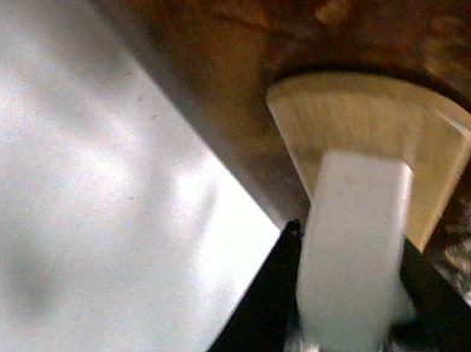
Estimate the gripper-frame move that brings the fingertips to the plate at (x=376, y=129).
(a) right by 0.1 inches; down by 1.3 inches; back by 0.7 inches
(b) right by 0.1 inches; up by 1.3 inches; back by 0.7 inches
(b)
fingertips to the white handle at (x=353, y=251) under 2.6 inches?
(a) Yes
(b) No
(a)
